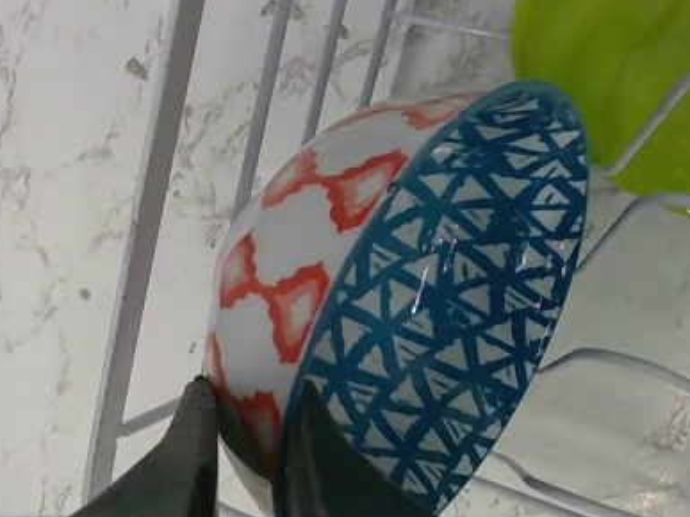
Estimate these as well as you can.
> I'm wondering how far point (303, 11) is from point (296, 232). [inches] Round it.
6 inches
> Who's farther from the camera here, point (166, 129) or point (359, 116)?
point (166, 129)
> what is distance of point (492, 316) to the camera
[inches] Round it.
8 inches
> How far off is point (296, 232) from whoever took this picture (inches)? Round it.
5 inches
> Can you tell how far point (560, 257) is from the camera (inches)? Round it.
8 inches
